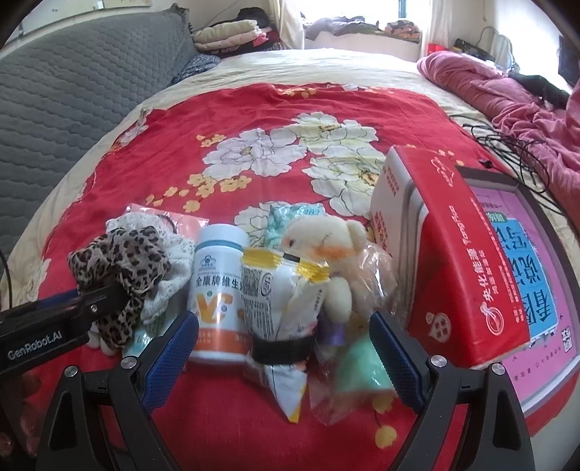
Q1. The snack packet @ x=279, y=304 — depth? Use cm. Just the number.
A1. 11.5

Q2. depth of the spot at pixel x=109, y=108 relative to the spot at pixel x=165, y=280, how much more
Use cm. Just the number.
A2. 44.0

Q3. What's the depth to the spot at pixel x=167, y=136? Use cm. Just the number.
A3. 41.7

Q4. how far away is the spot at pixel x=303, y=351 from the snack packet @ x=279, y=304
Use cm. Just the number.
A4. 3.7

